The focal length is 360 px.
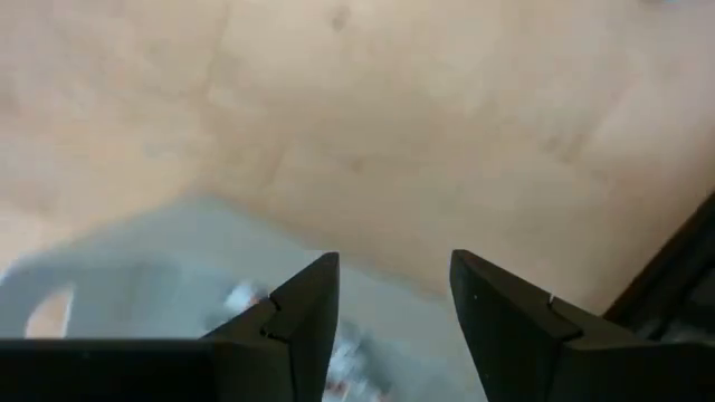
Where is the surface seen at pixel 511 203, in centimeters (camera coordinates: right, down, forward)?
(7.5, 0.0, 17.8)

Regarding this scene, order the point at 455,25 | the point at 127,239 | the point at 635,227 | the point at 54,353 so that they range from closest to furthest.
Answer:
the point at 54,353, the point at 455,25, the point at 635,227, the point at 127,239

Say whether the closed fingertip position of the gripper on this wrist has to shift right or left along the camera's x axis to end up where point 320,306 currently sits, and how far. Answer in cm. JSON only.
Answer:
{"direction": "left", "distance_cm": 1.9}

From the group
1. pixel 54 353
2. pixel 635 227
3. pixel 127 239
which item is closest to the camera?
pixel 54 353

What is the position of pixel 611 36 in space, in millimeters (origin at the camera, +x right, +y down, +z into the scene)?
(105, -70, 149)

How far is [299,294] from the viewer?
0.244 ft

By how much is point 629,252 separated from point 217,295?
224 mm

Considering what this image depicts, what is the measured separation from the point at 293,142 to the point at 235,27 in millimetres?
56

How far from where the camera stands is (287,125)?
0.171 meters

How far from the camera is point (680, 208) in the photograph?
173 millimetres

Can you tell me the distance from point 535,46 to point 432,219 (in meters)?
0.089

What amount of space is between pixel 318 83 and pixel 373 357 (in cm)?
15.2

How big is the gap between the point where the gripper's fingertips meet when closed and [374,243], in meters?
0.081

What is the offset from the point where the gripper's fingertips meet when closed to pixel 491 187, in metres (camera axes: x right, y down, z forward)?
(0.053, -0.026, 0.066)

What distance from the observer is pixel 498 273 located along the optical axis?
0.086 m

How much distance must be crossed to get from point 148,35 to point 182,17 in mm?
19

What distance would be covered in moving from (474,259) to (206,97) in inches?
5.58

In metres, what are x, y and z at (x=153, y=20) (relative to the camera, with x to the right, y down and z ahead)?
(-0.092, -0.081, 0.159)

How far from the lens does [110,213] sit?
19.5cm

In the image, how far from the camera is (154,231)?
197 mm

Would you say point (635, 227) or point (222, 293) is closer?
point (635, 227)

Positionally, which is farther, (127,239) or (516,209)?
(127,239)

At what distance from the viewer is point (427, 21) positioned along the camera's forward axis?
0.151 meters

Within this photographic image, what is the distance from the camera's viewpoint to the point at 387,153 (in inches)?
6.81

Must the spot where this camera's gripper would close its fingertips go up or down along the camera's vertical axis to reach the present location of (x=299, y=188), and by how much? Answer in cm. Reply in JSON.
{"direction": "up", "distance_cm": 2.6}

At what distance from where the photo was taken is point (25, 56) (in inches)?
6.62
